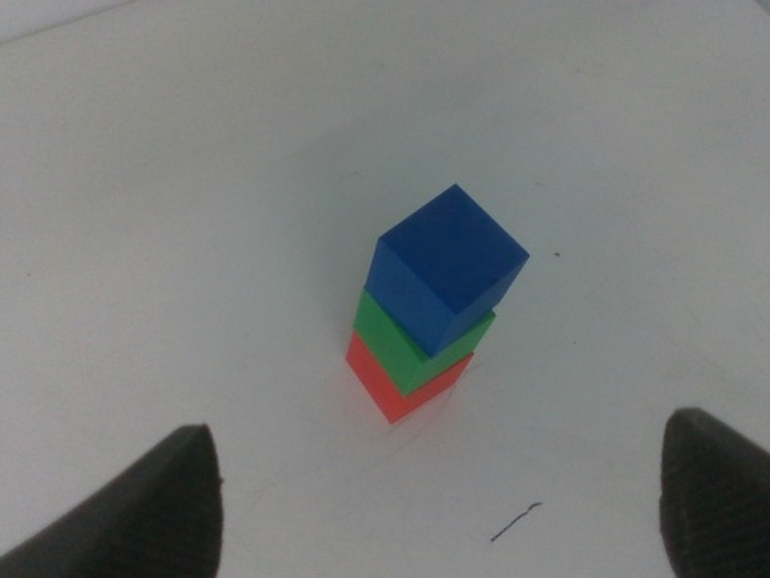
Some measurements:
The straight-line distance between the gripper tips and the blue cube at 451,264 is 206 mm.
